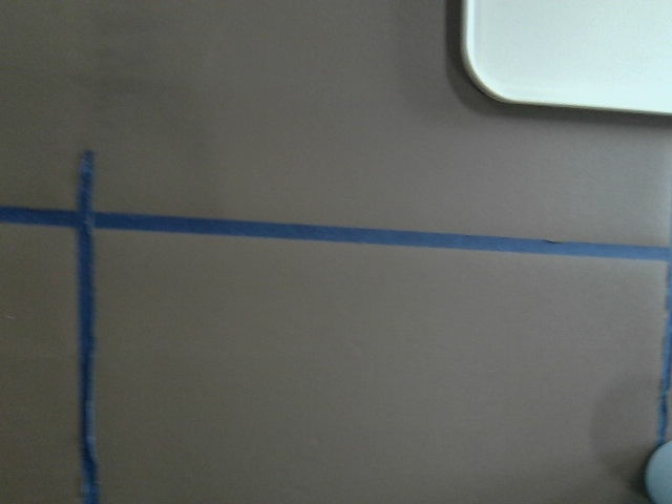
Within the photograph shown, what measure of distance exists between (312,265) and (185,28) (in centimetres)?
16.1

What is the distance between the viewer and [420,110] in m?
0.32

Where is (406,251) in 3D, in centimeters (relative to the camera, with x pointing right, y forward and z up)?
(4.6, 32.2, 0.2)

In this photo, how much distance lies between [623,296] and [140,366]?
13.07 inches

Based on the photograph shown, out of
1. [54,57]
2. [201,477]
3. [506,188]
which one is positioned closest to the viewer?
[54,57]

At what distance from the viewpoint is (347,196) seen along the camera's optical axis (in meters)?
0.31

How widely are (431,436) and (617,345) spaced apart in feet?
0.50

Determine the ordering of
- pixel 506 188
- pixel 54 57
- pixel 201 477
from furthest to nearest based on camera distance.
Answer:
1. pixel 506 188
2. pixel 201 477
3. pixel 54 57

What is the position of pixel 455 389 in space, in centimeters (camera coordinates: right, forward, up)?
(8.1, 33.4, -9.2)

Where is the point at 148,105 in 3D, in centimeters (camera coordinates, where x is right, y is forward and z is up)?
(-11.1, 28.9, 8.8)

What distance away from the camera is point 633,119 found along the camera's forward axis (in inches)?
13.43

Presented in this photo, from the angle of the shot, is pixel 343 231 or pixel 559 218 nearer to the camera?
pixel 343 231

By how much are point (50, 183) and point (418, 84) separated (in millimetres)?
231

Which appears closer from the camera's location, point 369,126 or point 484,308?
point 369,126

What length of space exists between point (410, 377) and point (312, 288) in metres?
0.09

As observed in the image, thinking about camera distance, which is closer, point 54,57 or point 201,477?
point 54,57

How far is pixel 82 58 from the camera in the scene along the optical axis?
11.09 inches

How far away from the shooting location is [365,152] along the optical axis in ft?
1.02

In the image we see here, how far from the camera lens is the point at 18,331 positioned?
0.29m

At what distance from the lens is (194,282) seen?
0.987 feet

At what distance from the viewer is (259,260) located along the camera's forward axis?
1.005 feet

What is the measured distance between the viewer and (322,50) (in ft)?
0.99

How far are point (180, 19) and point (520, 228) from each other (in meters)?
0.25
